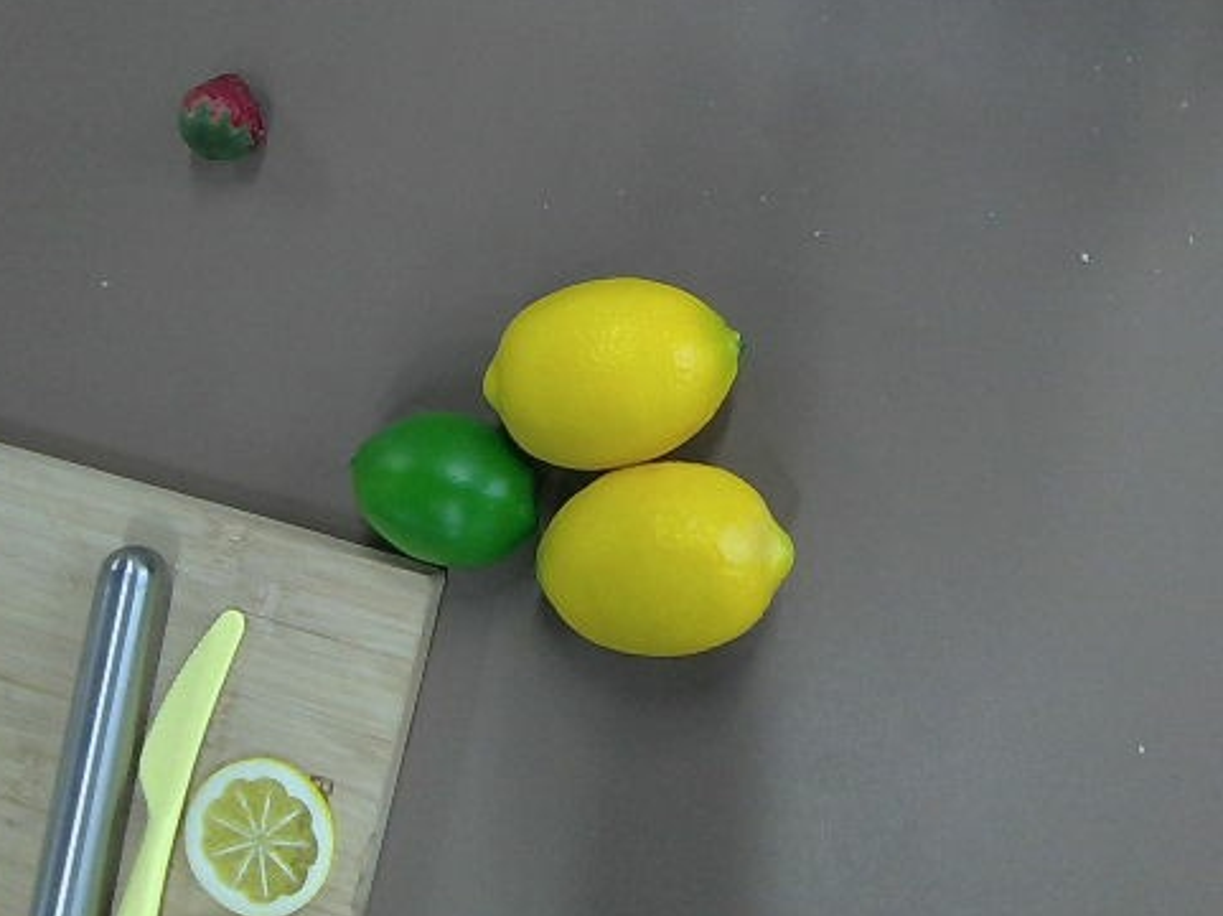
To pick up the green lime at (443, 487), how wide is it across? about 64 millimetres
